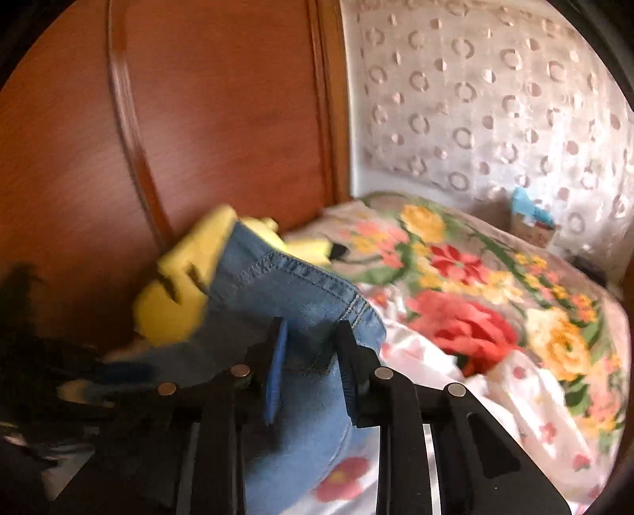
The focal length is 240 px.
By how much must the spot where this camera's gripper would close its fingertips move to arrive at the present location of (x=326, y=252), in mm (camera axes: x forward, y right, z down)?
(429, 34, -60)

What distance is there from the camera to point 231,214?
19.57 inches

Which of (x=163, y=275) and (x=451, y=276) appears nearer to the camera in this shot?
(x=163, y=275)

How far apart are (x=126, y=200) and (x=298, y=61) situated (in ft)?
2.280

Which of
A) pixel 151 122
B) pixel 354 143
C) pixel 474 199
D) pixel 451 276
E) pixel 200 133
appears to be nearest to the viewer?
pixel 151 122

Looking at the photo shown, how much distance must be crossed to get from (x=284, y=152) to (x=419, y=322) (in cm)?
67.6

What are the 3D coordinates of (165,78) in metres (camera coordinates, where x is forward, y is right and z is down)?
(0.386, -0.353, -0.448)

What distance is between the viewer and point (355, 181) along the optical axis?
2.011 meters

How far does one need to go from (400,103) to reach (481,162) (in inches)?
26.74

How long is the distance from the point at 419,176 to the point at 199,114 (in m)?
1.542

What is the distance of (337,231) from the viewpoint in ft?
2.672

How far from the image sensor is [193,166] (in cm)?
56.2

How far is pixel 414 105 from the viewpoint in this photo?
1.290 metres

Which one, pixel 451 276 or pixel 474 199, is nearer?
pixel 451 276

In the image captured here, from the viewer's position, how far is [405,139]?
4.884 feet

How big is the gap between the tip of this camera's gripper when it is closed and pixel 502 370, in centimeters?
50.1

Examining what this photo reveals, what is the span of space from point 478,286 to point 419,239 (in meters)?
0.283

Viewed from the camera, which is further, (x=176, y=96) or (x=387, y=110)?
(x=387, y=110)

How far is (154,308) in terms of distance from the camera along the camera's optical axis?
0.387 metres

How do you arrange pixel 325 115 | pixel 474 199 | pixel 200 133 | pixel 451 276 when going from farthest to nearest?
1. pixel 474 199
2. pixel 325 115
3. pixel 451 276
4. pixel 200 133

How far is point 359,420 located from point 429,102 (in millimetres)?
1752

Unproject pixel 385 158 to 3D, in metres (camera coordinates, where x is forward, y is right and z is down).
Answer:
(1.693, 0.571, -0.799)

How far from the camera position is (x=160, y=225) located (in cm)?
55.3

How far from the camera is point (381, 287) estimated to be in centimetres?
65.5

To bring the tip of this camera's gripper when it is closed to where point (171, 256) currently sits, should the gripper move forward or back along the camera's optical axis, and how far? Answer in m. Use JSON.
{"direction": "forward", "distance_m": 0.307}

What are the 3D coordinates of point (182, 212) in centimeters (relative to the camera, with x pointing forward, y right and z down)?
(59.0, -35.1, -13.6)

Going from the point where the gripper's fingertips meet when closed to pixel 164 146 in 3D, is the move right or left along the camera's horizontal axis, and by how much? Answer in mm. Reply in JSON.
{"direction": "left", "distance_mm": 365}
